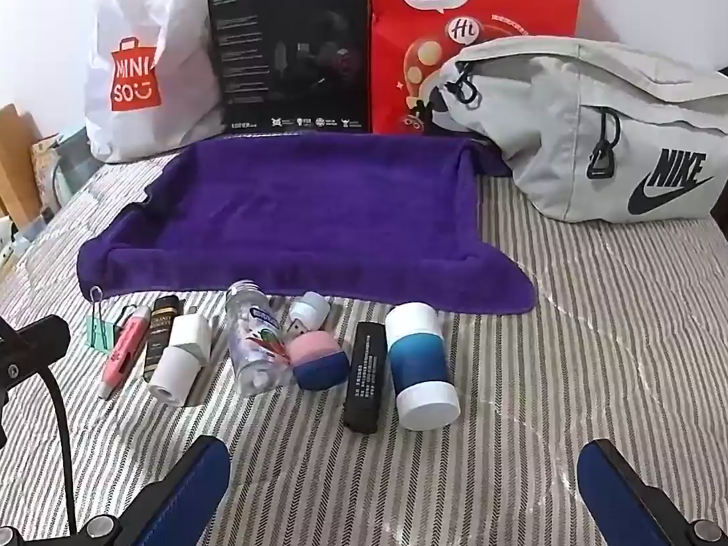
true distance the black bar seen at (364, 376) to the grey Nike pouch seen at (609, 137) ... 11.4 inches
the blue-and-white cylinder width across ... 1.3 inches
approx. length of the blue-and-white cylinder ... 3.2 inches
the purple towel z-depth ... 14.7 inches
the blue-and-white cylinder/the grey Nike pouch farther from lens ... The grey Nike pouch
